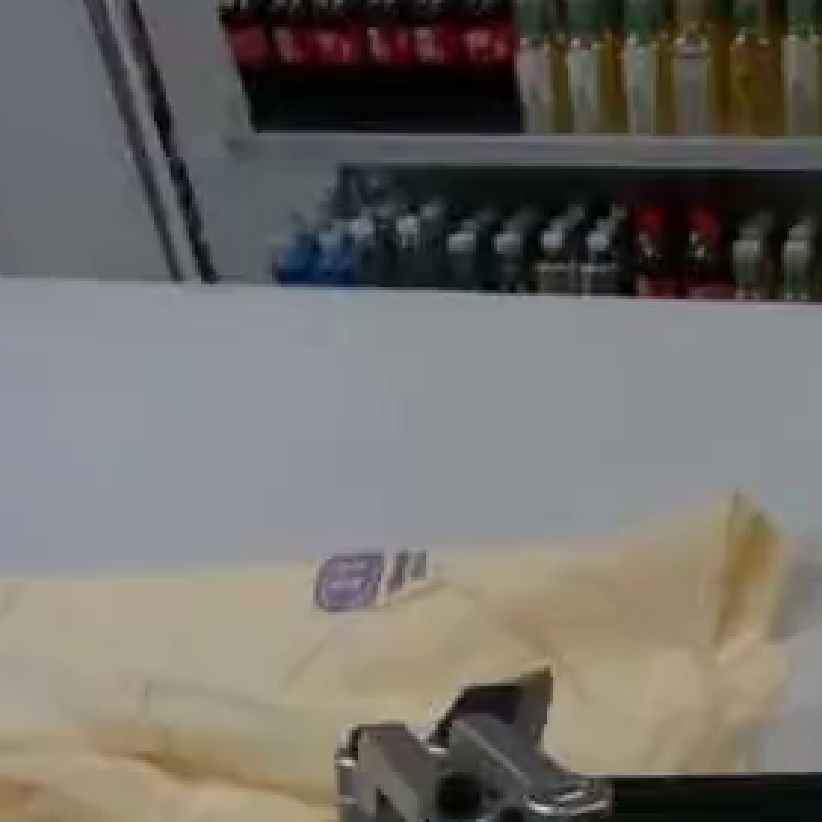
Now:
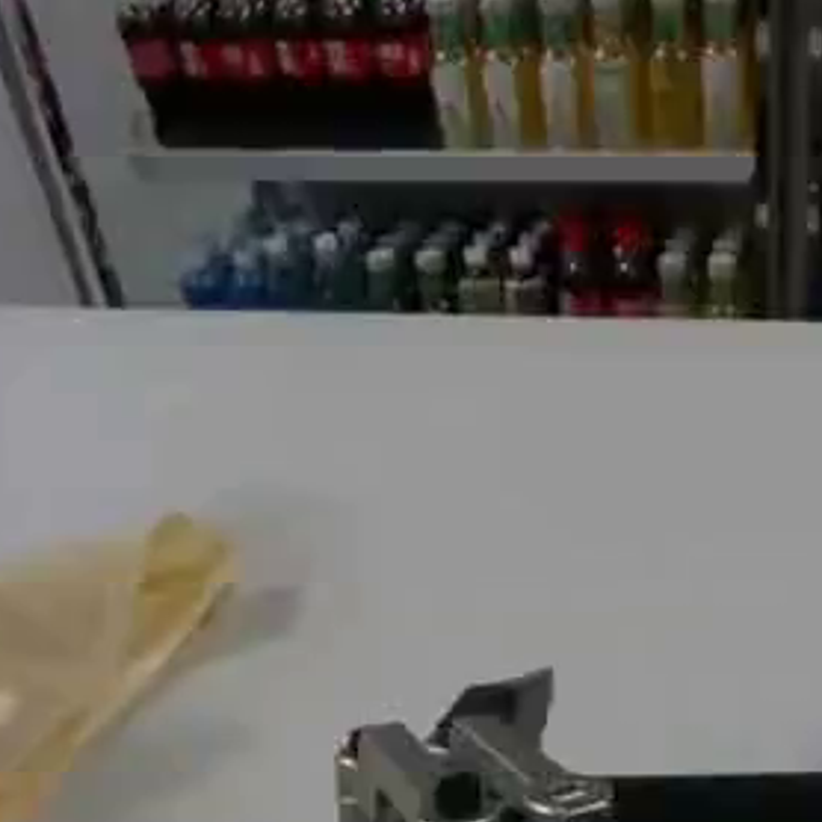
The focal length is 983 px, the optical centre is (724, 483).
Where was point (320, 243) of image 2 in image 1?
[404, 226]
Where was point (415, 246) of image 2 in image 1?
[494, 230]
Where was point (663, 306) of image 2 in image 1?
[736, 291]
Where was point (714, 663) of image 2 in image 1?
[812, 632]
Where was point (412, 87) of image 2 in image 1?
[497, 73]
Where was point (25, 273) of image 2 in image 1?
[120, 249]
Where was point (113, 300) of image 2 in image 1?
[206, 274]
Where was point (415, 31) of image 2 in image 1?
[501, 18]
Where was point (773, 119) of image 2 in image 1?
out of view
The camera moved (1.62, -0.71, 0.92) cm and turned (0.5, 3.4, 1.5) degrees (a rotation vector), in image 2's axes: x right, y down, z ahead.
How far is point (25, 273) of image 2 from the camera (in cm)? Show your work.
Match in image 1: (120, 249)
Lens distortion: too large to triangulate
Depth by eye ≈ 219.4 cm
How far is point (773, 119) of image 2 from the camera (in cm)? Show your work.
Match in image 1: out of view, so can't triangulate
Depth by eye ≈ 121.5 cm
